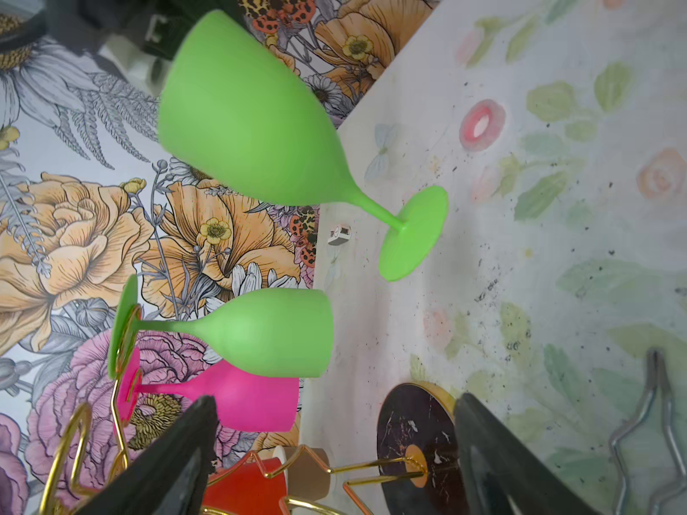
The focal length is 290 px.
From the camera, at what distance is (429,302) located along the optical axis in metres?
0.365

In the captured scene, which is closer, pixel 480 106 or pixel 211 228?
pixel 480 106

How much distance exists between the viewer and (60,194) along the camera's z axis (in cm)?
54.9

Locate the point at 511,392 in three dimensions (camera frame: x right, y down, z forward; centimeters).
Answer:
(14.7, 11.0, 26.2)

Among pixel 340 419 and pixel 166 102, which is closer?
pixel 166 102

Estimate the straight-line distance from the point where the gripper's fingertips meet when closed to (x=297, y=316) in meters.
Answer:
0.169

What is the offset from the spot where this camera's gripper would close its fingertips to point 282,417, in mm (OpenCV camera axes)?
(-62, 111, 217)

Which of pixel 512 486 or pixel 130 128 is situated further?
pixel 130 128

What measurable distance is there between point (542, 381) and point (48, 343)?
0.749m

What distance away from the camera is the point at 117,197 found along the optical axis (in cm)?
59.0

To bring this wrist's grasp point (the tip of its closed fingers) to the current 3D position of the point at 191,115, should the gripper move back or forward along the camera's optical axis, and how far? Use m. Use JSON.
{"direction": "forward", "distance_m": 0.048}

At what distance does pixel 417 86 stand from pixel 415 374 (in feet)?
1.316

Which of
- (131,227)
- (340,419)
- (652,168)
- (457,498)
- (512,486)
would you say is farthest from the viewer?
(131,227)

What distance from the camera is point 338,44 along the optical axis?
601mm

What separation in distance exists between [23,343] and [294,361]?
0.578 m

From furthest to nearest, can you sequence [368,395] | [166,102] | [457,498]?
[368,395]
[457,498]
[166,102]

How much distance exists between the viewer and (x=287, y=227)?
0.750m

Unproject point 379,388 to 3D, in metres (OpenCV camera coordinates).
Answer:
(0.052, 0.177, 0.429)

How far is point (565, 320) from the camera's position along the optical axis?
0.233m

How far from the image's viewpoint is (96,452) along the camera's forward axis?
1.732 feet

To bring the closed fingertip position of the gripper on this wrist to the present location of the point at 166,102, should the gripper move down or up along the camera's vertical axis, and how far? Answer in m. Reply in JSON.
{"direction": "up", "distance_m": 0.120}

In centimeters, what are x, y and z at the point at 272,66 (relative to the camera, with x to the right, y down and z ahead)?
(-3.9, -9.8, 15.5)

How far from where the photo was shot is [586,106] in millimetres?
239

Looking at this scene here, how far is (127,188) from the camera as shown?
600 millimetres

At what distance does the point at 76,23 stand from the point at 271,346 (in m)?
0.221

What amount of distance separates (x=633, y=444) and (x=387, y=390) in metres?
0.262

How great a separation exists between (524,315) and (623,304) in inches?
2.67
